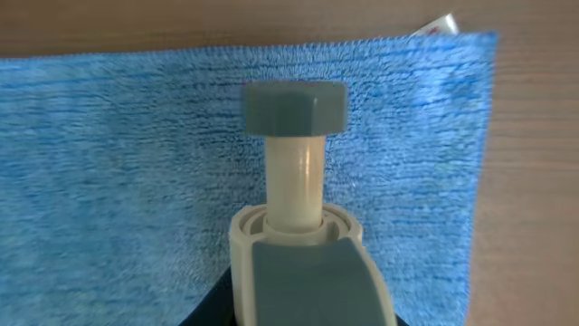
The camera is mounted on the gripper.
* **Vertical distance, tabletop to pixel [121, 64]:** 0.000 meters.
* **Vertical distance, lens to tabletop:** 0.147 meters.
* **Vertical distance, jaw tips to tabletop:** 0.056 meters.
